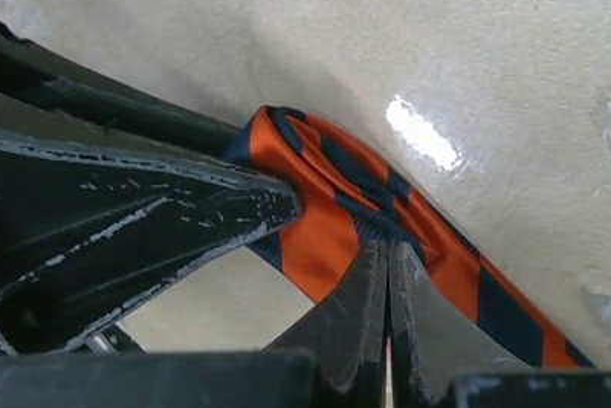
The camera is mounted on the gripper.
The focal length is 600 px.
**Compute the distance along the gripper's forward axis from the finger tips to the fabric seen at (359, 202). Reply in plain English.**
The fabric is 2.3 centimetres ahead.

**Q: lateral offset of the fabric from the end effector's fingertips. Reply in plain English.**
Estimate: 0.8 centimetres left.

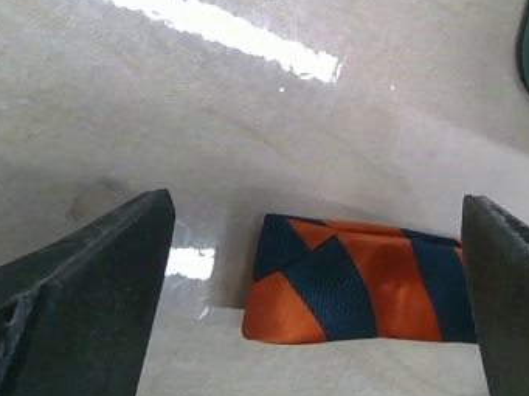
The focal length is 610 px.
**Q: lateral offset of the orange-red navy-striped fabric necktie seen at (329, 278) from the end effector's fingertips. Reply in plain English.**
Estimate: 0.3 centimetres right.

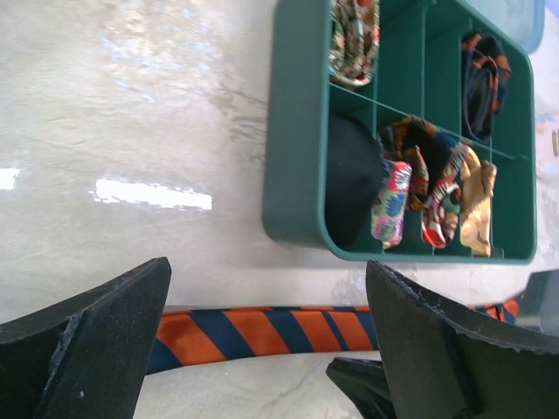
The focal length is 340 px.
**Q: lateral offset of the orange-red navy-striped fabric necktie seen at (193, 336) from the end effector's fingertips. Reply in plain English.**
Estimate: 5.2 centimetres left.

